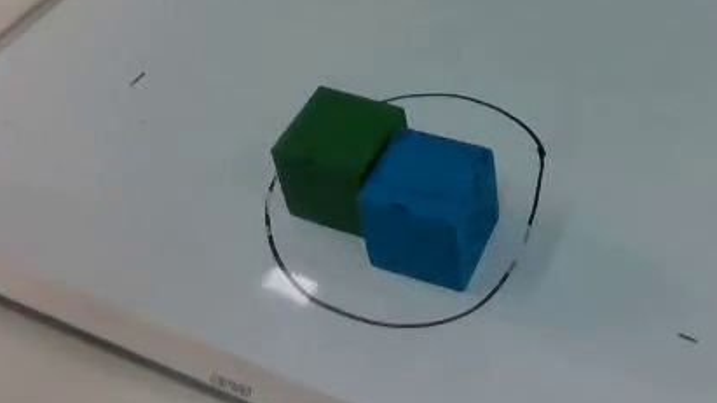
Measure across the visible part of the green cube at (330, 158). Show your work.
Actual size ≈ 6.6 cm
Edges: (305, 218), (357, 96)
Apparent size = sqrt((357 - 305)^2 + (218 - 96)^2) = 133 px
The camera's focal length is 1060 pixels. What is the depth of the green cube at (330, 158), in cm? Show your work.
Distance from the camera = focal length * actual size / apparent size = 1060 * 6.6 / 133 = 52.6 cm
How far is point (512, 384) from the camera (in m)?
0.461
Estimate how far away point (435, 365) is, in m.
0.471
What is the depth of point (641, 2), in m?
0.657
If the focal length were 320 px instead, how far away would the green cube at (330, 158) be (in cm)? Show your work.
Distance from the camera = focal length * actual size / apparent size = 320 * 6.6 / 133 = 15.9 cm
